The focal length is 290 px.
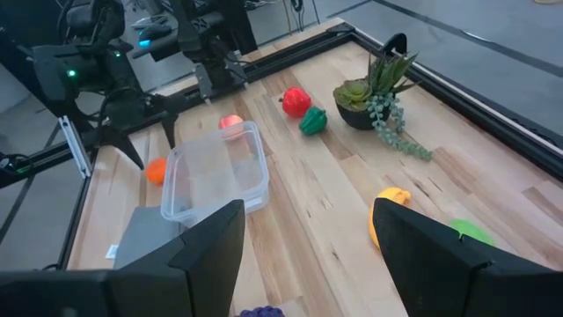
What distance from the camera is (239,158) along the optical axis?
557 mm

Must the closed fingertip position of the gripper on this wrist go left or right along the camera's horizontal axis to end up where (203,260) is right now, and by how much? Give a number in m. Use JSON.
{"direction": "left", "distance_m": 0.029}

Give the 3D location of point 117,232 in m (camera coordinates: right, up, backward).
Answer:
(-0.296, -0.128, -0.506)

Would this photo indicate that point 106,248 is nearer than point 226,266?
No

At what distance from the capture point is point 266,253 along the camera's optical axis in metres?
0.403

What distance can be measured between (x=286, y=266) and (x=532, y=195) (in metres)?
0.330

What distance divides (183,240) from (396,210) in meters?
0.065

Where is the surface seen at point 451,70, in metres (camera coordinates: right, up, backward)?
(1.187, 0.636, -1.997)

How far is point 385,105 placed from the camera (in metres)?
0.463

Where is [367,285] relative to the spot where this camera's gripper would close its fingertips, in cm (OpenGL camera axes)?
(9.0, -13.1, -23.0)

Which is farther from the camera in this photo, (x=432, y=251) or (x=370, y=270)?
(x=370, y=270)

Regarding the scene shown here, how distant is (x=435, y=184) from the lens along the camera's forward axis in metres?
0.407

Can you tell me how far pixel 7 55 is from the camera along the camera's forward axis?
552mm

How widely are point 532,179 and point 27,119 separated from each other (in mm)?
4176

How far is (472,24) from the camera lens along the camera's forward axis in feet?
7.557

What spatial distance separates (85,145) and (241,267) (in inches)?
21.87

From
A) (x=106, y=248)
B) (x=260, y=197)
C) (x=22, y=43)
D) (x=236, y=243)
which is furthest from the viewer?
(x=22, y=43)

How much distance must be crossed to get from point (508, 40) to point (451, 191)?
2.338 metres

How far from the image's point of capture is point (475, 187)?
1.270 ft

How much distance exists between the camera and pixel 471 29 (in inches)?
88.58

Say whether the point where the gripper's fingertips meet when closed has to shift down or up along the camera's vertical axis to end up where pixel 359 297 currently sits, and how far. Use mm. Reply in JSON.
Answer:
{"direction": "down", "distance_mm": 142}

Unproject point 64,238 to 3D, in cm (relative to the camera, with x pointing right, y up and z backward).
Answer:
(-41.1, -14.6, -53.0)

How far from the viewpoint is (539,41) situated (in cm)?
193.7

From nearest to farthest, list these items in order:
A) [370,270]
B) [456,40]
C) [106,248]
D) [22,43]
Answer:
1. [370,270]
2. [106,248]
3. [22,43]
4. [456,40]

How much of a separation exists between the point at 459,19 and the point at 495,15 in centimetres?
25.0

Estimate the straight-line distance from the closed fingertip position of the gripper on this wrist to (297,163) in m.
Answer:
0.398

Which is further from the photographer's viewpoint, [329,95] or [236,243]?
[329,95]
